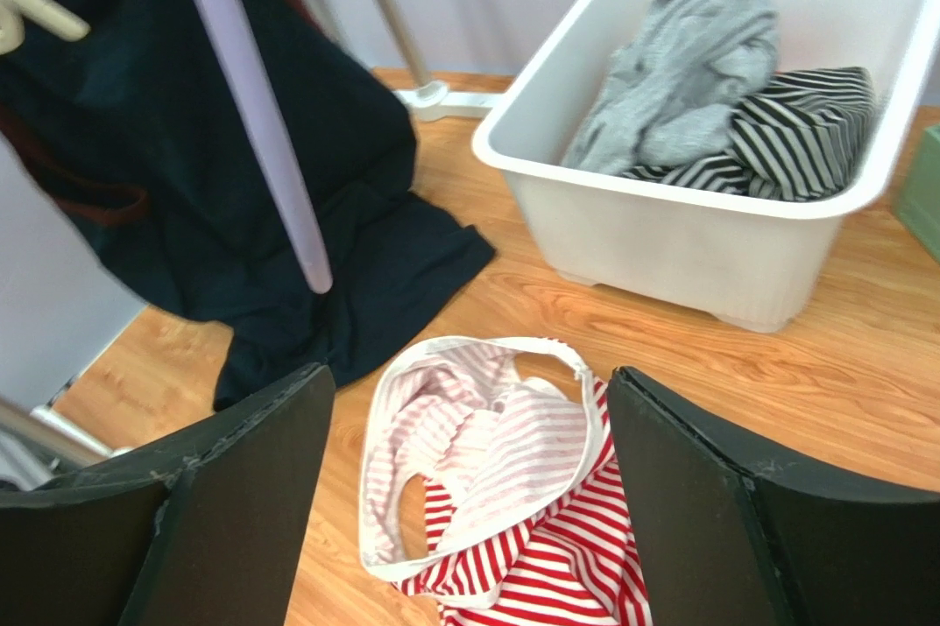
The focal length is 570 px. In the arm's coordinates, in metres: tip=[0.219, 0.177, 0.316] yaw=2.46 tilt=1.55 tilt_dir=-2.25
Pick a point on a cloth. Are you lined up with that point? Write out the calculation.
Cloth: pixel (698, 59)
Spot straight below the gripper: (589, 587)
Gap right in the picture: about 0.145 m
Gap up in the picture: about 0.350 m
Picture right, in the arm's axes = (cos(yaw), sin(yaw)) = (cos(2.46), sin(2.46)) = (-0.777, 0.630)
Picture up, in the arm's axes = (-sin(yaw), cos(yaw)) = (-0.630, -0.777)
Move = gap right * picture right + gap up * picture up = 0.145 * (-0.777, 0.630) + 0.350 * (-0.630, -0.777) = (-0.333, -0.181) m
Goal = tip + move = (0.219, 0.177) + (-0.333, -0.181) = (-0.114, -0.004) m
Length of the move = sqrt((-0.333)^2 + (-0.181)^2) = 0.379 m
Lined up (within 0.02 m)? 0.379 >= 0.02, so no
